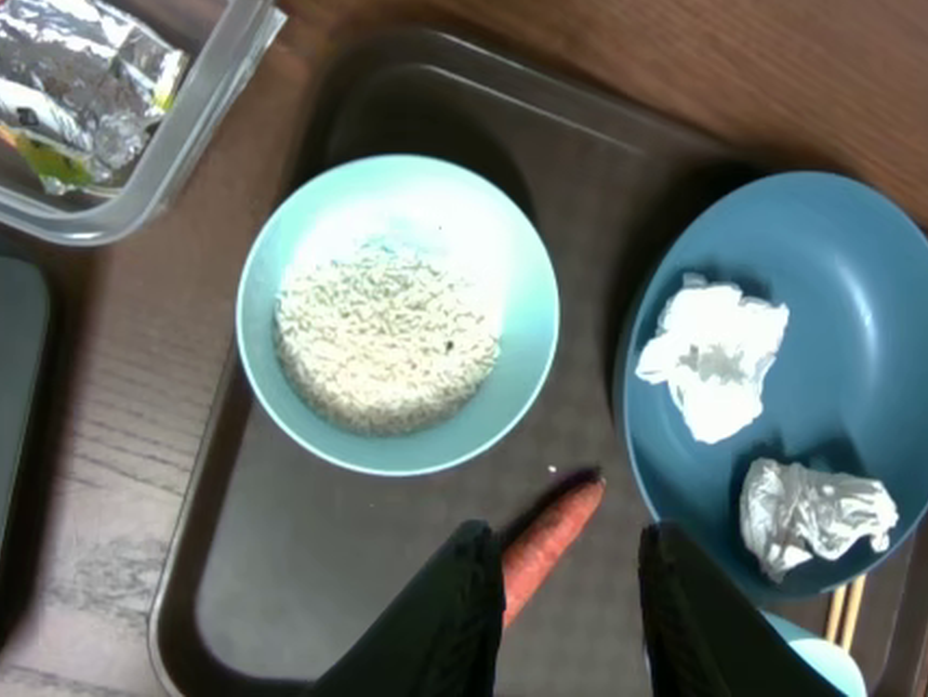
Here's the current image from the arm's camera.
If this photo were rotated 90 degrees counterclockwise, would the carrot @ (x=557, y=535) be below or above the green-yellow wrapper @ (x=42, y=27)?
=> Above
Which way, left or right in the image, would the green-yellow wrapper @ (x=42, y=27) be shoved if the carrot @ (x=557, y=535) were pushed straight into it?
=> Left
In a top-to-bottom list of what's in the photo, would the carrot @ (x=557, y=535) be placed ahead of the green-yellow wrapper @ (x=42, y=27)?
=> No
